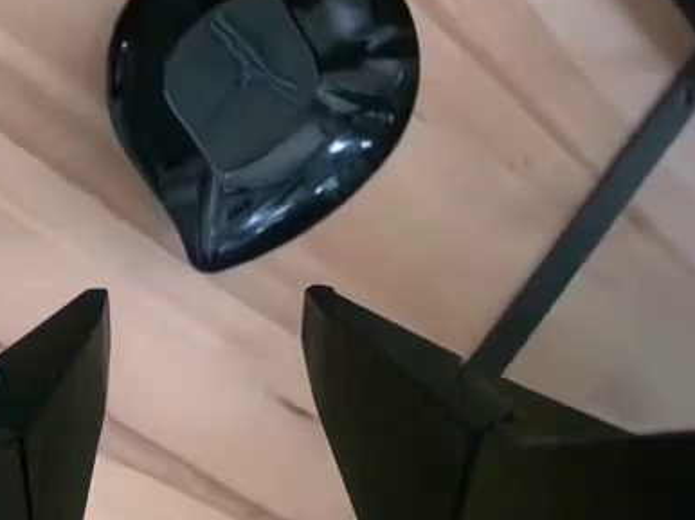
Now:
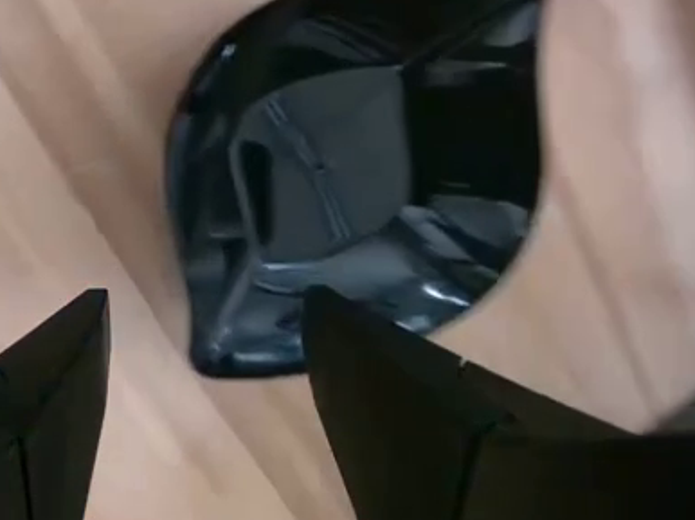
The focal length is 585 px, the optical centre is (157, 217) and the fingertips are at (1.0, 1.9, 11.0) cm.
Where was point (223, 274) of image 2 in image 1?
[197, 194]
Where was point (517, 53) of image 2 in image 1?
out of view
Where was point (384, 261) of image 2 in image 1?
[306, 138]
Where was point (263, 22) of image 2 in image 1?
out of view
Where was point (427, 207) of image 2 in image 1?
[324, 83]
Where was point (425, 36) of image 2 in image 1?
out of view
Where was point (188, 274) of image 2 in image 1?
[167, 205]
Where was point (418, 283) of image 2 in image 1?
[329, 142]
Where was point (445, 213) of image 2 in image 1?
[335, 83]
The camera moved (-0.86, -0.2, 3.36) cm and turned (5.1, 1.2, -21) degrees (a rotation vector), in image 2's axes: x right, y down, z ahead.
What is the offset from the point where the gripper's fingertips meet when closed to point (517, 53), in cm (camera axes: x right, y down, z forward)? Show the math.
Same point in image 1: out of view, so can't triangulate
Estimated depth ≈ 11.8 cm
Right of the camera ≈ 7.4 cm
Down from the camera ≈ -3.4 cm
From the fingertips = (right, down, depth) − fingertips = (7.4, -3.4, 11.8) − (1.0, 1.9, 11.0) = (6.4, -5.3, 0.8) cm
Is that point where the fingertips would close? no
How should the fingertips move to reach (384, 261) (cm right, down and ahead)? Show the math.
Same point in image 1: (306, 138)
Lens distortion: small
Without the rotation = (306, 138) rotated by (-5.1, -1.2, 21) degrees = (302, 245)
Parallax in x = 302 − 384 = -82 px
Pixels from centre = 302 − 157 = 145 px
Depth = (focal length × move right − pixels from centre × move ahead) ÷ parallax = (585 × (-0.86) − 145 × 3.36) ÷ (-82) = (-503.1 − 487.2) ÷ (-82) = -990.3 ÷ (-82) = 12.1 cm
Right of the camera = (x − centre x) × depth ÷ focal length = (384 − 157) × 12.1 ÷ 585 = 4.7 cm
Down from the camera = (y − centre y) × depth ÷ focal length = (261 − 217) × 12.1 ÷ 585 = 0.9 cm
From the fingertips = (right, down, depth) − fingertips = (4.7, 0.9, 12.1) − (1.0, 1.9, 11.0) = (3.7, -1.0, 1.1) cm
Is that point where the fingertips would close? maybe
